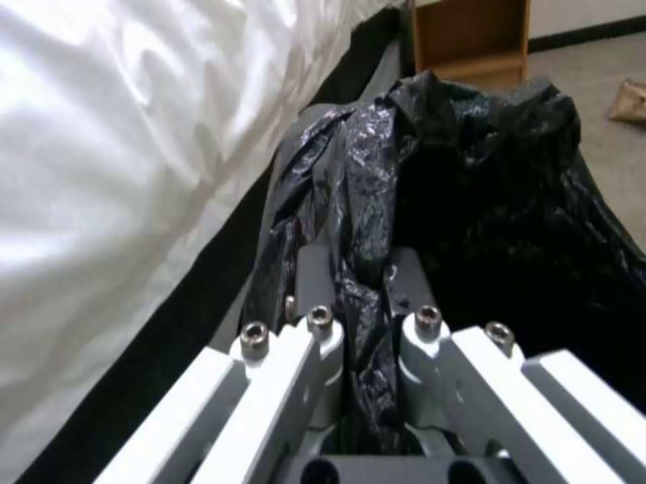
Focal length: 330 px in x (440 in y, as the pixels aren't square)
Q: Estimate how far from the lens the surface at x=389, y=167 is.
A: 0.121 m
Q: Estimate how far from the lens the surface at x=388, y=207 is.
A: 0.114 m
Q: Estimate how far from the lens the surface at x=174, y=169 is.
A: 0.294 m
